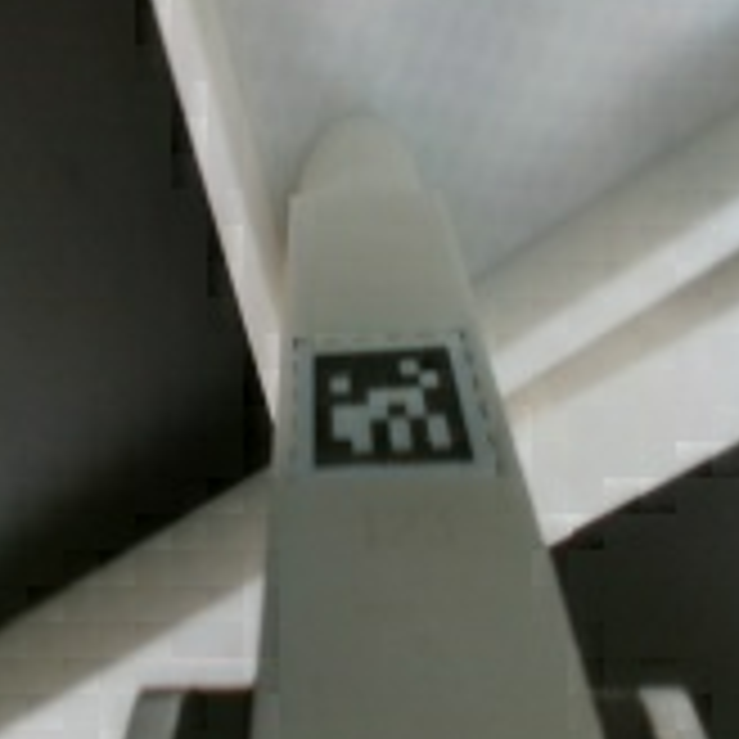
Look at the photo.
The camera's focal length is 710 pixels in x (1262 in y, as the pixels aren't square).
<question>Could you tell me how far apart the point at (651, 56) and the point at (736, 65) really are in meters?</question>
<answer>0.021 metres</answer>
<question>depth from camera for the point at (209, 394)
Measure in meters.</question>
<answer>0.185 metres</answer>
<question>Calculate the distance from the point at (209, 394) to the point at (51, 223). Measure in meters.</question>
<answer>0.044 metres</answer>
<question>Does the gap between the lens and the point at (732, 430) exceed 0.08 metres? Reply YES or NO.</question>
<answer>YES</answer>
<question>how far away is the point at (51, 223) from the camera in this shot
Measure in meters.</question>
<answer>0.172 metres</answer>
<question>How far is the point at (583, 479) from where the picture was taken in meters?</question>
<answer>0.167 metres</answer>
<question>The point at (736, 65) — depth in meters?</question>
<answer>0.172 metres</answer>
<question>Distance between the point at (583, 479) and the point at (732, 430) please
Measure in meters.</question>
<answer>0.035 metres</answer>
